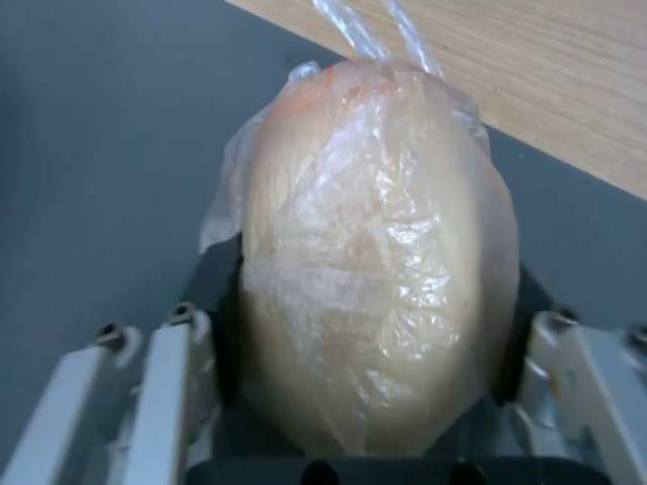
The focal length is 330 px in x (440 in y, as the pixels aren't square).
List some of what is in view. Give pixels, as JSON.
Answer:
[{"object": "bagged bun", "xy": [377, 255]}]

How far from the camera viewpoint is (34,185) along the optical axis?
0.128 m

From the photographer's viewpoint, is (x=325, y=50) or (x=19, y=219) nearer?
(x=19, y=219)

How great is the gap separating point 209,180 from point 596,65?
0.827 ft

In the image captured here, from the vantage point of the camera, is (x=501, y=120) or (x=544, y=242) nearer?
(x=544, y=242)

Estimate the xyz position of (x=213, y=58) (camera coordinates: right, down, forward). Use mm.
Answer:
(-60, -75, 178)

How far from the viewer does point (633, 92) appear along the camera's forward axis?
0.205 m

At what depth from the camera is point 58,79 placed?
0.516 ft

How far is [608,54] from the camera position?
0.739ft

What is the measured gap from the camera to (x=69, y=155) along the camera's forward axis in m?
0.137

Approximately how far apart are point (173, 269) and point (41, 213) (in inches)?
2.16

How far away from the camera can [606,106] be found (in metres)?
0.195

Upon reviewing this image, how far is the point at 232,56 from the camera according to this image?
0.591ft

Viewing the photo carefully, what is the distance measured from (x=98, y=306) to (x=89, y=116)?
77mm

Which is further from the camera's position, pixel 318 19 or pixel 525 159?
pixel 318 19

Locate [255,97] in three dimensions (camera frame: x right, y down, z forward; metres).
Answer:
(-0.035, -0.055, 0.166)

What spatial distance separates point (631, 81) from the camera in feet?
0.692

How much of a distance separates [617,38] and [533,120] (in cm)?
12.7
